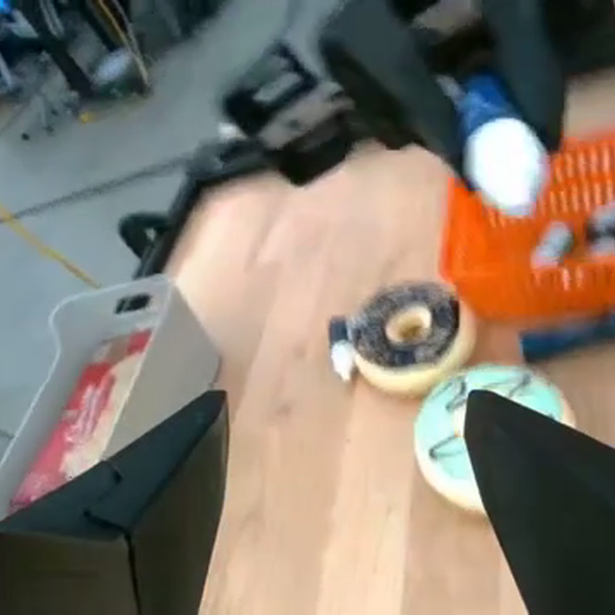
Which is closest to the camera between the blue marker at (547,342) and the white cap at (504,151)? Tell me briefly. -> That's the white cap.
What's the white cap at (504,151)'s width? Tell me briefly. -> That'd be about 2.0 cm.
